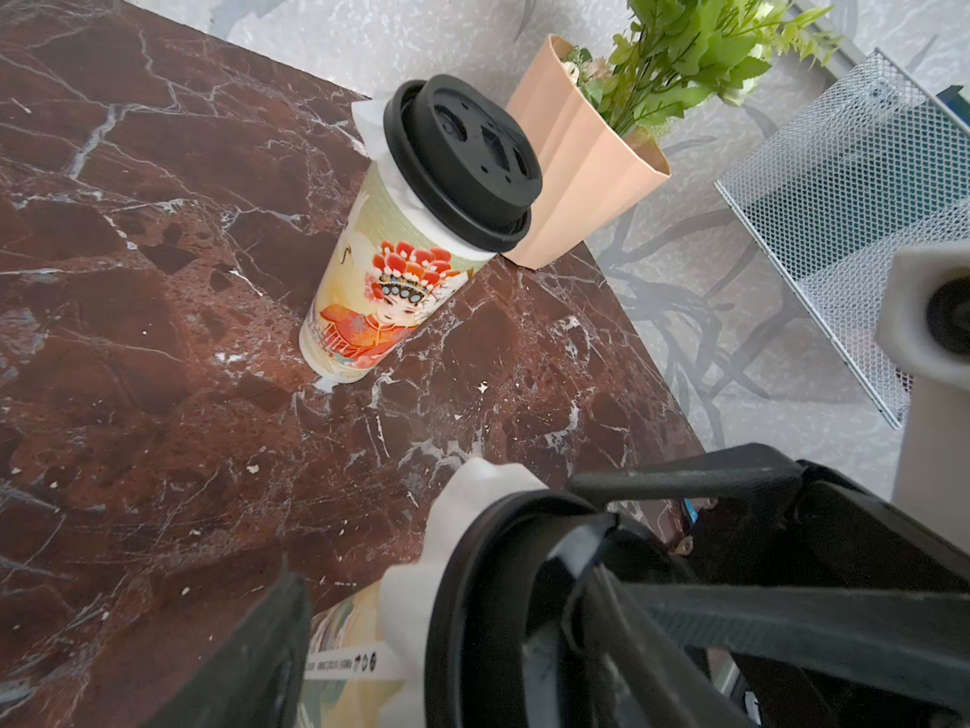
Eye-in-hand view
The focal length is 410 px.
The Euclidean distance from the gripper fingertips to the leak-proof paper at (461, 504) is 3.0 cm.
